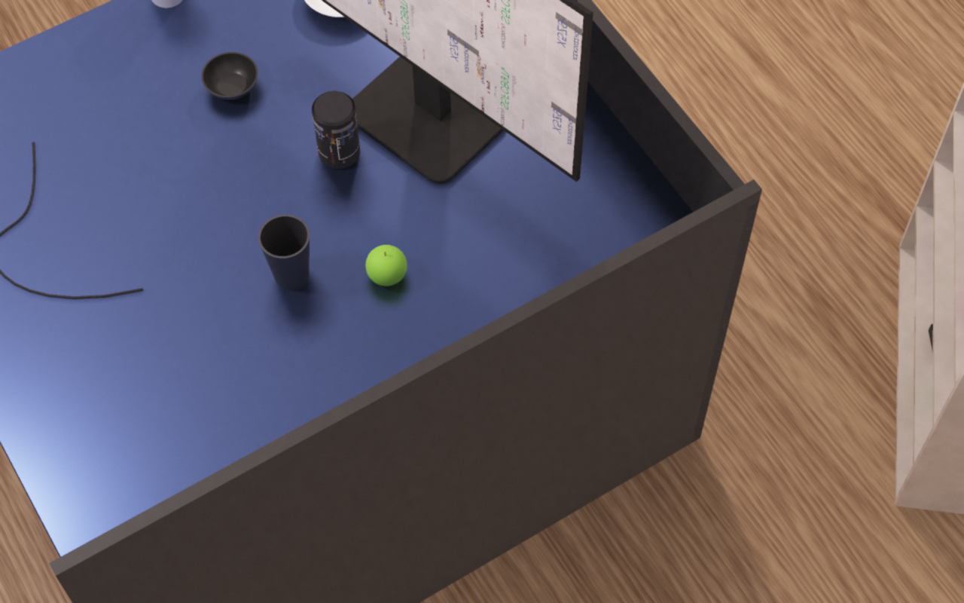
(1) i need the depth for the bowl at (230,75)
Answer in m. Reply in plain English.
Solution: That's 2.74 m.
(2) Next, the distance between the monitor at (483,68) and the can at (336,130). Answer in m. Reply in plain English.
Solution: I get 0.26 m.
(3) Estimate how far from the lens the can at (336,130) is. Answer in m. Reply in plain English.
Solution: Maybe 2.56 m.
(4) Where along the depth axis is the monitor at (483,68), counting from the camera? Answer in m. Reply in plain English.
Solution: Depth: 2.45 m.
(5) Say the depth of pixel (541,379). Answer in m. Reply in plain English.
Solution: It's 2.51 m away.
